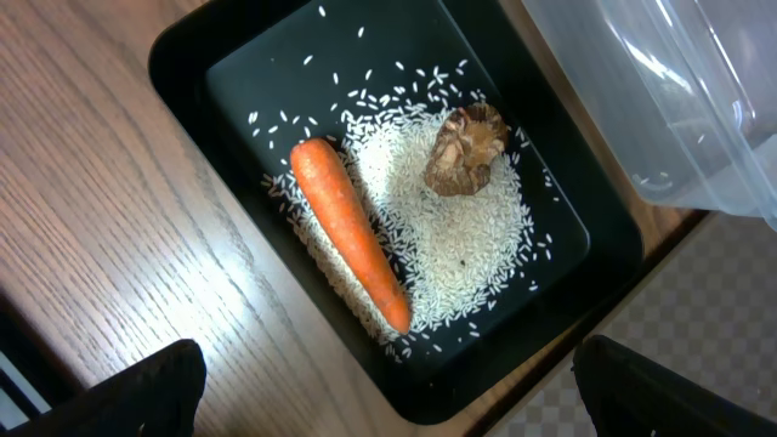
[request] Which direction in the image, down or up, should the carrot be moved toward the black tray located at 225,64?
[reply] up
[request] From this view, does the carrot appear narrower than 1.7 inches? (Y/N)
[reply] Y
